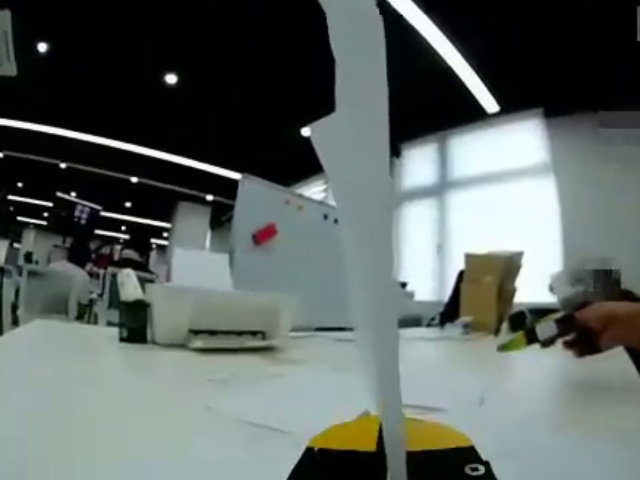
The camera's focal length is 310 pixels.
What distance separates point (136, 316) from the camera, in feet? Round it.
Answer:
2 feet
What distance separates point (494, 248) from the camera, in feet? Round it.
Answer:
8 feet
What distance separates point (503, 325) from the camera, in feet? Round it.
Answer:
5 feet
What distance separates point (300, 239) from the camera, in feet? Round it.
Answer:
5 feet
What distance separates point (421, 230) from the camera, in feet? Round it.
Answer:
10 feet
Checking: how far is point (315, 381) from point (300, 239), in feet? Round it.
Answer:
3 feet
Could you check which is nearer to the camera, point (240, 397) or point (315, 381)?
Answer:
point (240, 397)
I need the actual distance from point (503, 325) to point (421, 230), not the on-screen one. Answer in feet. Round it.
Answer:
5 feet
